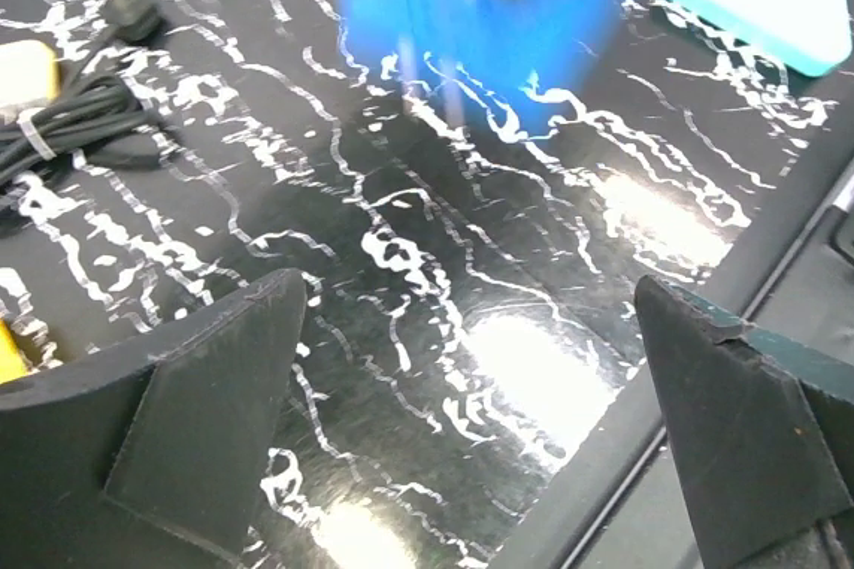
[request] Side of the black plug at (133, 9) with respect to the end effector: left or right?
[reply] left
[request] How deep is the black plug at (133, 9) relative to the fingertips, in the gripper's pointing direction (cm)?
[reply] approximately 31.7 cm
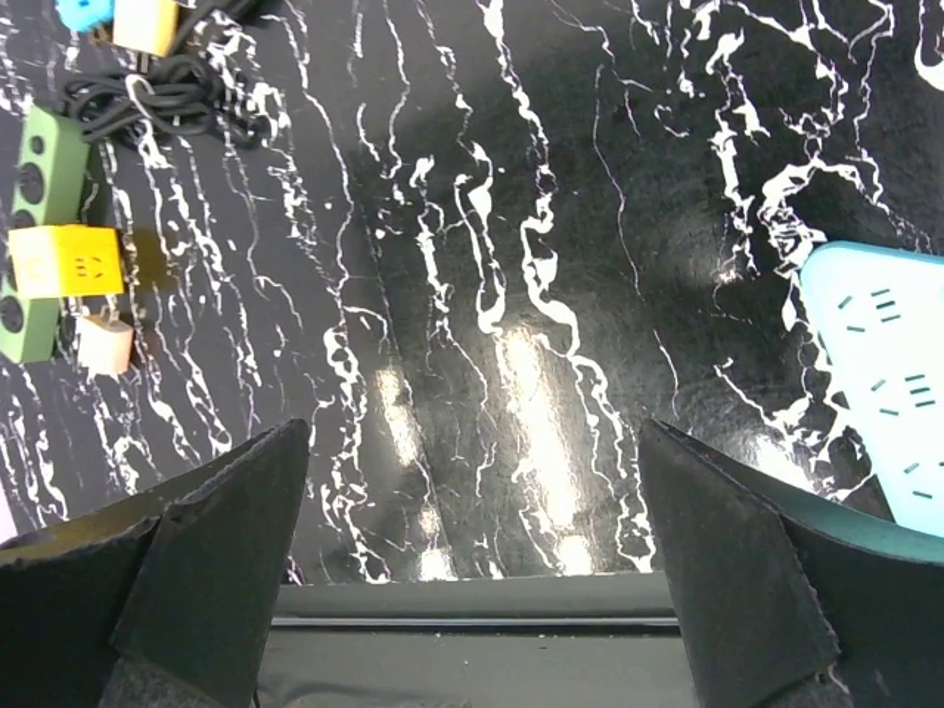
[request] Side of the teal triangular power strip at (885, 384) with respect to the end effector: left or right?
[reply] right
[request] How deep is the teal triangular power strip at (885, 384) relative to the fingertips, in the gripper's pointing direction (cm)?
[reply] approximately 8.1 cm
